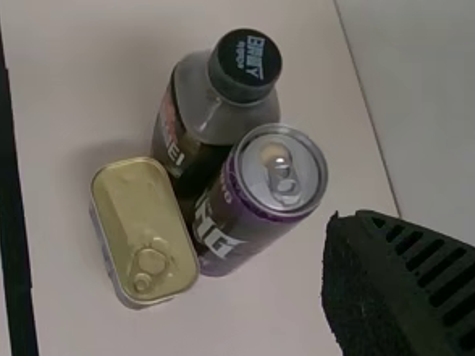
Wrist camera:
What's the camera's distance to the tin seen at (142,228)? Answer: 43.5 centimeters
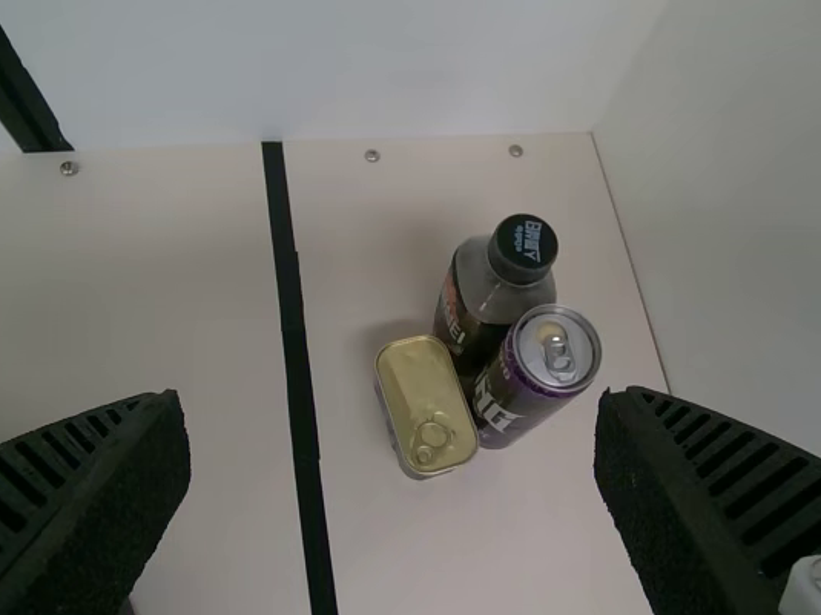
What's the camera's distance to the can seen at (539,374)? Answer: 34.5 centimeters
